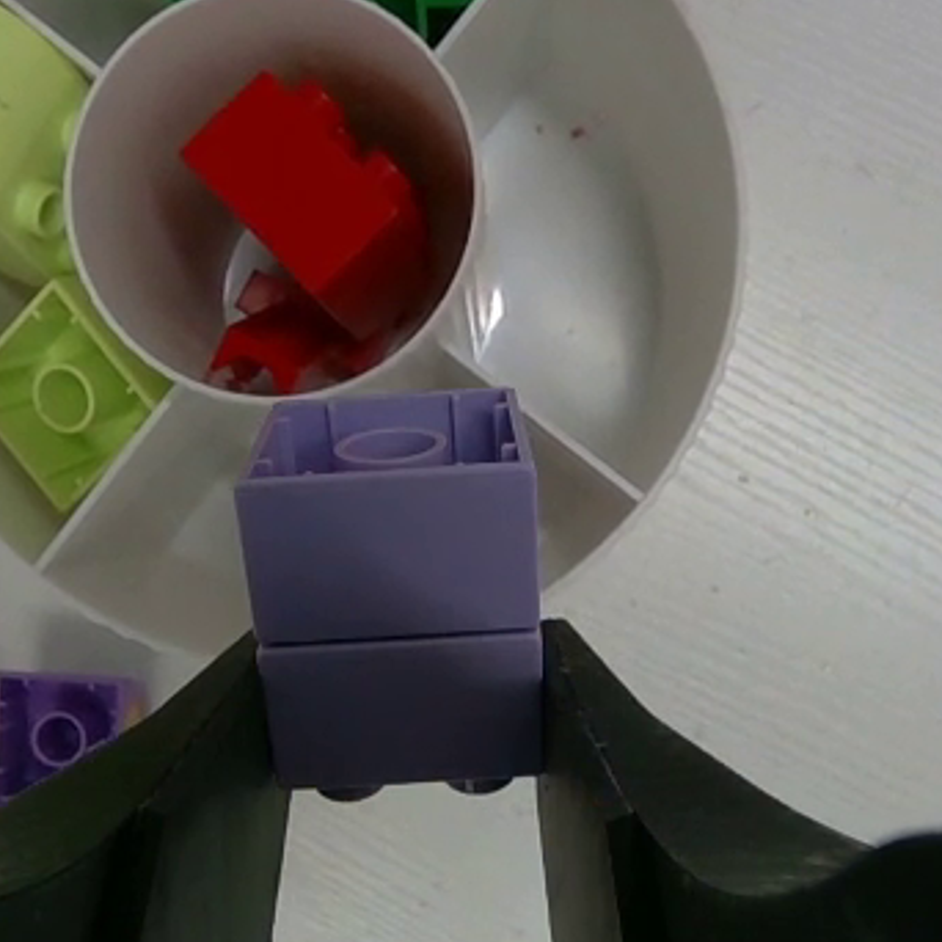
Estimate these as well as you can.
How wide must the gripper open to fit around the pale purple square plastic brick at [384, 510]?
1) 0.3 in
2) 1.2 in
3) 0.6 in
2
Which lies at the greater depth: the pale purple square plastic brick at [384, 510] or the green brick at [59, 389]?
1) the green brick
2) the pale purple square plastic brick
1
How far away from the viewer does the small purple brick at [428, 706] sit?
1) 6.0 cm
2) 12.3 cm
2
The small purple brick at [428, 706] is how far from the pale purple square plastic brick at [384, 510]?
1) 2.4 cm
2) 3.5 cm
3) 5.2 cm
1
